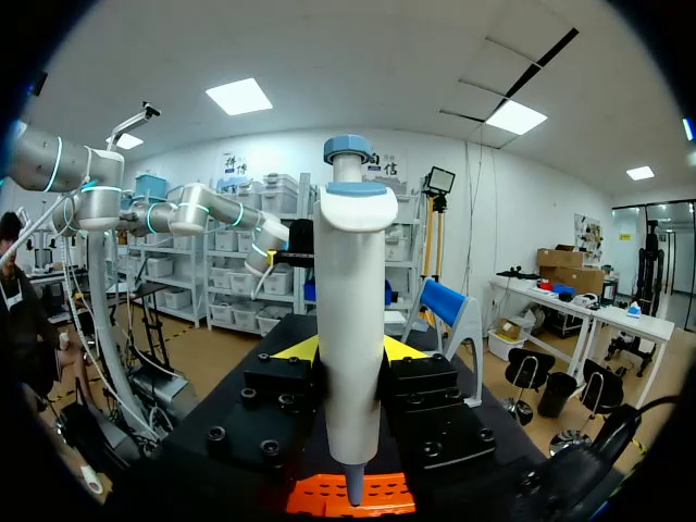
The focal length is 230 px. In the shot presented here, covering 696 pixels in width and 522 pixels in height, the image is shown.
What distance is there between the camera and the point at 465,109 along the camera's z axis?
1.919 meters

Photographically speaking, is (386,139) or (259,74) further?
(386,139)

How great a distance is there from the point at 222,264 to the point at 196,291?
0.519 m

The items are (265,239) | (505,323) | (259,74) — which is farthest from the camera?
(505,323)

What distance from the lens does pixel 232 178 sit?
8.930ft

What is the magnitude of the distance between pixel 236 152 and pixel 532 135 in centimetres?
404.2

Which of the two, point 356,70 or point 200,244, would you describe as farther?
point 200,244

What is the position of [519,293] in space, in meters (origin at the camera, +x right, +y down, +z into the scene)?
(1.688, 0.395, 1.855)

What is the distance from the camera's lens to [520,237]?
2674mm

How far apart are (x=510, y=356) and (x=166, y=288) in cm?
389.2

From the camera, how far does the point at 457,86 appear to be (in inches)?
61.59

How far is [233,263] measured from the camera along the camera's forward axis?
2.685m

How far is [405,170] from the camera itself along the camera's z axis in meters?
2.679

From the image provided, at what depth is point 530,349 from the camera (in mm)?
1884

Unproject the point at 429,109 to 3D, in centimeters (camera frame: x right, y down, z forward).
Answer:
(84.3, -159.8, 206.8)

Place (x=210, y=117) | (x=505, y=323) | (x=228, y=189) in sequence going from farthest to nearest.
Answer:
(x=228, y=189) → (x=210, y=117) → (x=505, y=323)

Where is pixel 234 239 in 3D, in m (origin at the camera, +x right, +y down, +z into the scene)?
(-1.312, -0.159, 2.309)

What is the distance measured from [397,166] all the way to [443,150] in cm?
70.3

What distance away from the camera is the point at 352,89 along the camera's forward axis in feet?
6.070

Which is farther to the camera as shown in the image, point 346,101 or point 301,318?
point 346,101

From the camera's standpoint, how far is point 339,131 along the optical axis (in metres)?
2.687

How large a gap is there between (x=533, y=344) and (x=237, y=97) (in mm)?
4410

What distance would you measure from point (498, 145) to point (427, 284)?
3139 mm
